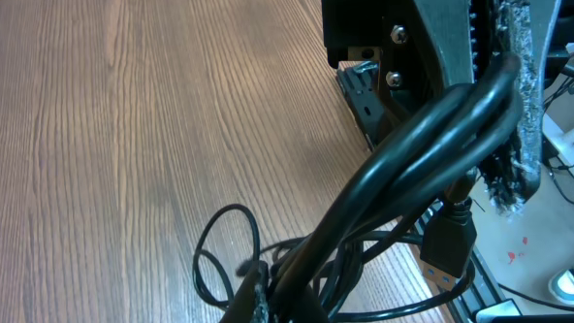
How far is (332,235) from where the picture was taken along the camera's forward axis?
0.074m

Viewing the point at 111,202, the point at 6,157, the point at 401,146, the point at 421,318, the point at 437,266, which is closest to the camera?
the point at 401,146

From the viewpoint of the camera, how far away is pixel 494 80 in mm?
76

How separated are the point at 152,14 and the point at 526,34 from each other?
26.26 inches

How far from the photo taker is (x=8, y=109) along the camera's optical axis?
0.504 meters

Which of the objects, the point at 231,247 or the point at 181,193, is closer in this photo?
the point at 231,247

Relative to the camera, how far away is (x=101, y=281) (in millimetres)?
382

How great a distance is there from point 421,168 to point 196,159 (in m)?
0.423

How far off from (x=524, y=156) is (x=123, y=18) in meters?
0.700

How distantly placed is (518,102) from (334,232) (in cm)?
5.5

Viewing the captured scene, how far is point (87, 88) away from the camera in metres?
0.523

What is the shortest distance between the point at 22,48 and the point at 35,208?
33.7 centimetres

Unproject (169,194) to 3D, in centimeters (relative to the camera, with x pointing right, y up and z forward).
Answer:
(-16.4, -4.6, 43.6)

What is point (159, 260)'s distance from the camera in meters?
0.395

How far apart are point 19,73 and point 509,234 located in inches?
63.41

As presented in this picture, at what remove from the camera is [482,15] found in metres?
0.089

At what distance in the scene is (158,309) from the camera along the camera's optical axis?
368 millimetres

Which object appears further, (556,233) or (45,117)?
(556,233)

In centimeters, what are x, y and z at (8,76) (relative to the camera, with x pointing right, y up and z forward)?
(-48.6, 14.9, 53.7)

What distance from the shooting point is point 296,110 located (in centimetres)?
50.2

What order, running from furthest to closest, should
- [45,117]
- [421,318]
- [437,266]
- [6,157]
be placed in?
[45,117], [6,157], [421,318], [437,266]

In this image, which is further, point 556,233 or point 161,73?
point 556,233

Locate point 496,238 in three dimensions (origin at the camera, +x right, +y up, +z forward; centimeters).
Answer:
(84.2, -30.8, 126.4)
